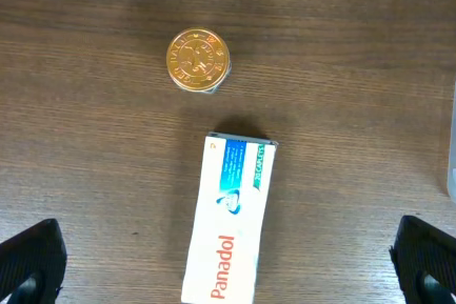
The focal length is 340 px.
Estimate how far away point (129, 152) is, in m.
0.263
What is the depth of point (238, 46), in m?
0.265
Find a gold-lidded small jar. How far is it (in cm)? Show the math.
Pixel: (197, 55)
Edge pixels: (198, 27), (198, 92)
Size in the image = 92 − 27 = 65 px
Real size ≈ 4.0 cm
Depth = focal length × real size ÷ size in the image = 340 × 4.0 ÷ 65 = 20.9 cm
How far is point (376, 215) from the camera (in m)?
0.269
